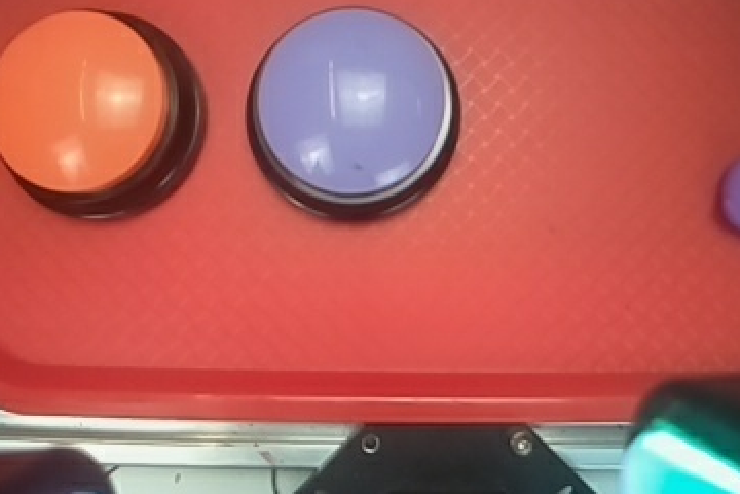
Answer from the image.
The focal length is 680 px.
Query: With columns numbered from the right edge, is the column shift that would bring the orange button at pixel (79,106) to the centre negative or positive?
Result: negative
Query: Is a rightward move in the image the correct choice for getting from the orange button at pixel (79,106) to the lavender-blue button at pixel (350,106)?
Result: yes
